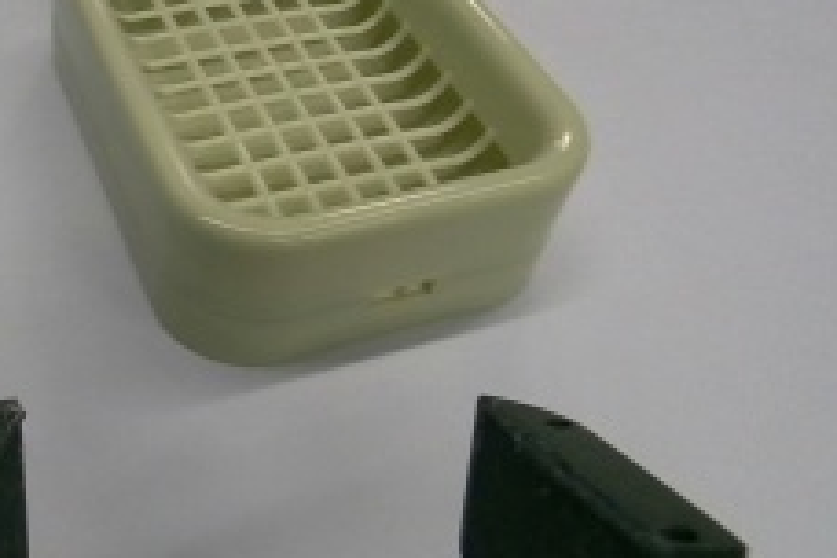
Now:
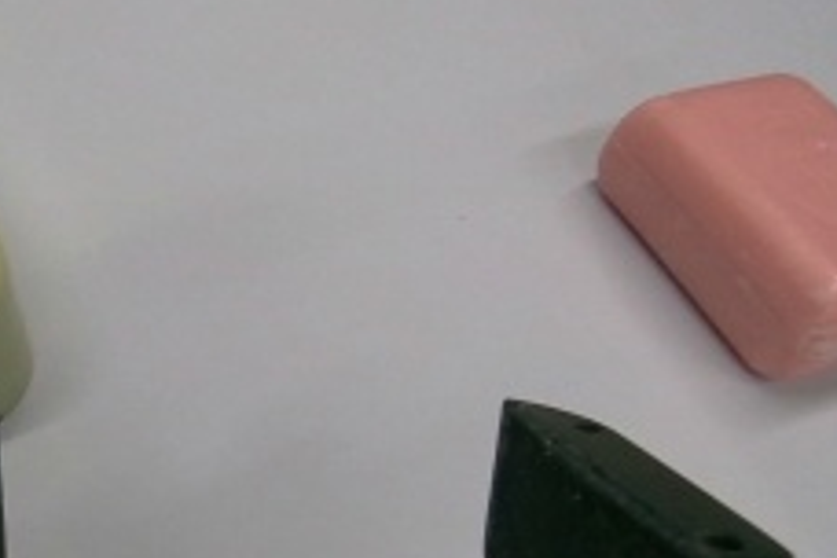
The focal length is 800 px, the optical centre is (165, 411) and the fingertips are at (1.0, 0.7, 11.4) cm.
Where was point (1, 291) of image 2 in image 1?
[579, 153]
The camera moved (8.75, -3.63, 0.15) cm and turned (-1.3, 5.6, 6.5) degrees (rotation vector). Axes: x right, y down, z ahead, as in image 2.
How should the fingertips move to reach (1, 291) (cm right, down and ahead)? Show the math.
Match in image 1: (579, 153)
Lens distortion: small
Corrected for the turn = (579, 153) rotated by (1.3, -5.6, -6.5) degrees = (456, 105)
Disparity in x = 456 - 1 = 455 px
Pixels from centre = 456 - 165 = 291 px
Depth = (focal length * move right - pixels from centre * move ahead) / disparity = (800 * 8.75 - 291 * 0.15) / 455 = (7000 - 43.65) / 455 = 6956.35 / 455 = 15.3 cm
Right of the camera = (x - centre x) * depth / focal length = (1 - 165) * 15.3 / 800 = -3.1 cm
Down from the camera = (y - centre y) * depth / focal length = (291 - 411) * 15.3 / 800 = -2.3 cm
From the fingertips = (right, down, depth) - fingertips = (-3.1, -2.3, 15.3) - (1.0, 0.7, 11.4) = (-4.1, -3.0, 3.9) cm
Between the fingers? no
